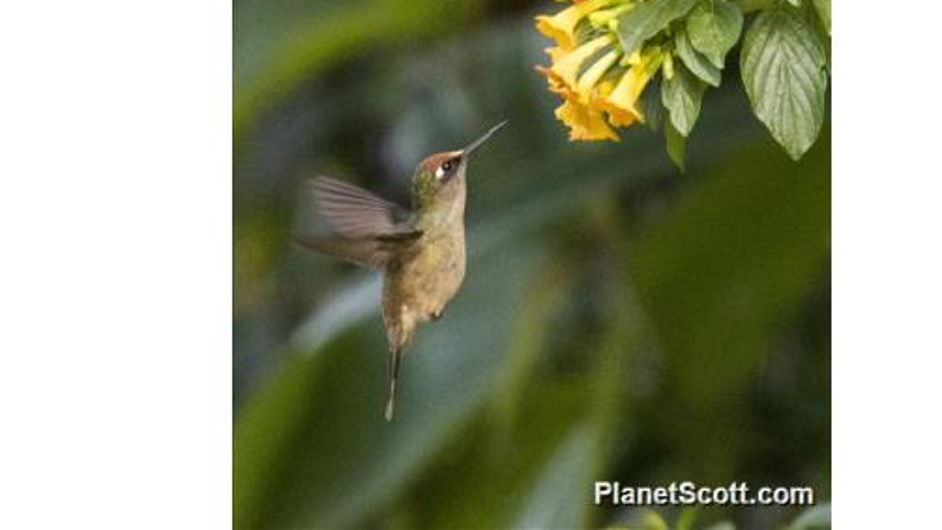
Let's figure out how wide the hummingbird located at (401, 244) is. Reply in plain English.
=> The breadth of the hummingbird located at (401, 244) is about 4.5 cm.
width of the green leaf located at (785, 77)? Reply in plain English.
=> The real-world width of the green leaf located at (785, 77) is close to 1.9 cm.
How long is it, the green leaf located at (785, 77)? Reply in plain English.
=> In real life, the green leaf located at (785, 77) is about 3.5 cm long.
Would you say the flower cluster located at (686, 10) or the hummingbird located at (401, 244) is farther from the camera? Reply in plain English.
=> Measured from the camera, the farther of the flower cluster located at (686, 10) and the hummingbird located at (401, 244) is the hummingbird.
